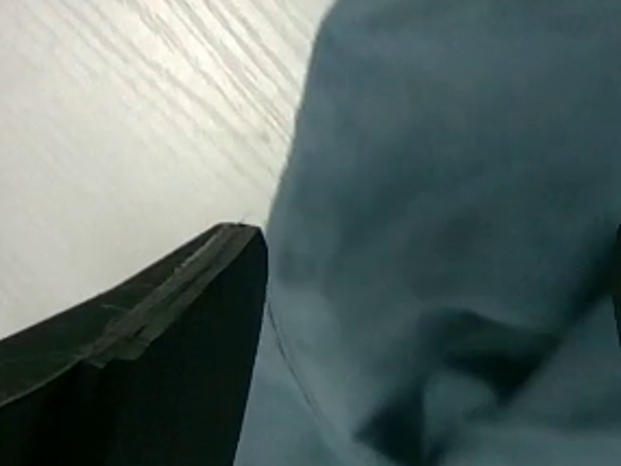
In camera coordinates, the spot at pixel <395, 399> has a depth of 180 mm.
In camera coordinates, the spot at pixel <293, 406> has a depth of 198 mm.
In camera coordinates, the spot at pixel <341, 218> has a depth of 175 mm.
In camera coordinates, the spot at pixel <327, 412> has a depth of 188 mm.
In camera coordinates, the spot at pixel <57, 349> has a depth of 95 mm.
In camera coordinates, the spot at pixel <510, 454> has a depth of 163 mm.
